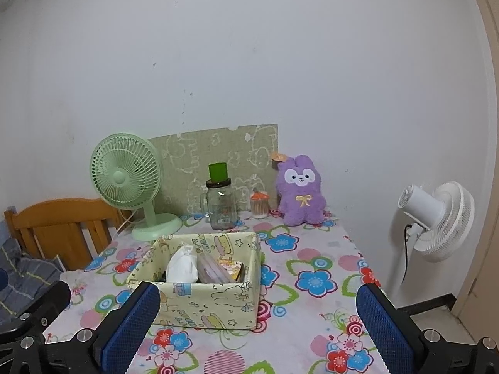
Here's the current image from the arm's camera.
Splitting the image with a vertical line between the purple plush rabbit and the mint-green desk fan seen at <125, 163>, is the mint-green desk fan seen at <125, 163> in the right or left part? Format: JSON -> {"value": "left"}
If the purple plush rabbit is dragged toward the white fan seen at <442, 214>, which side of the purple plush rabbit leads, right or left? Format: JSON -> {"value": "right"}
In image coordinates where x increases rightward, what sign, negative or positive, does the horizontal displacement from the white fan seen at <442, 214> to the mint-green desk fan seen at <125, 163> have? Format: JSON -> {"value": "negative"}
